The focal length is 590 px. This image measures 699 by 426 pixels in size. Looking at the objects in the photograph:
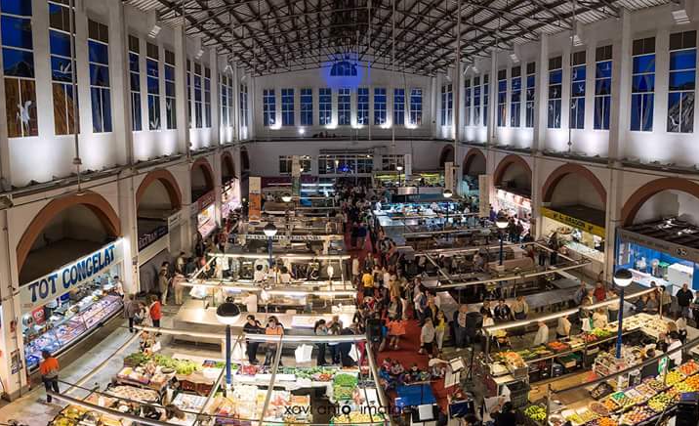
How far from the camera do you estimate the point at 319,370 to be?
9.96 meters

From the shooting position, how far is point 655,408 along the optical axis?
8.95 meters

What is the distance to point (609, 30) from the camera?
1824 centimetres

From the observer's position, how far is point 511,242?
2088cm

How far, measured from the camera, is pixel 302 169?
127 ft

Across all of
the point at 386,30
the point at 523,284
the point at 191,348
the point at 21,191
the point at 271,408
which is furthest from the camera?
the point at 386,30

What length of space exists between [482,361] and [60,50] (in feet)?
34.4

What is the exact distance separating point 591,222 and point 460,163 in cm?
1452

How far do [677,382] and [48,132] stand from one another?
12358mm

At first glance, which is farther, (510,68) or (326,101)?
(326,101)

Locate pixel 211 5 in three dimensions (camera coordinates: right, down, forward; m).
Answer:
(-4.82, -7.24, 20.74)

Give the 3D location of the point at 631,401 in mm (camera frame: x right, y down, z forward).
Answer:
(4377, 2920, 9227)

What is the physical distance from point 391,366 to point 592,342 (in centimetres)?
384

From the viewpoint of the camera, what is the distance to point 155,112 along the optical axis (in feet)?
60.2

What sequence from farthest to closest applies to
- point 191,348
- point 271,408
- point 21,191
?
point 191,348 > point 21,191 > point 271,408

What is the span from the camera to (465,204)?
85.2 feet

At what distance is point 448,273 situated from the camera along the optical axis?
57.3 ft

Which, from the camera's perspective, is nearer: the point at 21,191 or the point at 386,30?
the point at 21,191

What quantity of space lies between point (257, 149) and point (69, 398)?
32587 millimetres

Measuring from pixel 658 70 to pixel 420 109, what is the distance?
980 inches

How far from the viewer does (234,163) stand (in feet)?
104

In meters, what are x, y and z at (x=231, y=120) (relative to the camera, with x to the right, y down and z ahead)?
(-6.32, -4.95, 31.93)

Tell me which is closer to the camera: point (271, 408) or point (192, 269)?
point (271, 408)
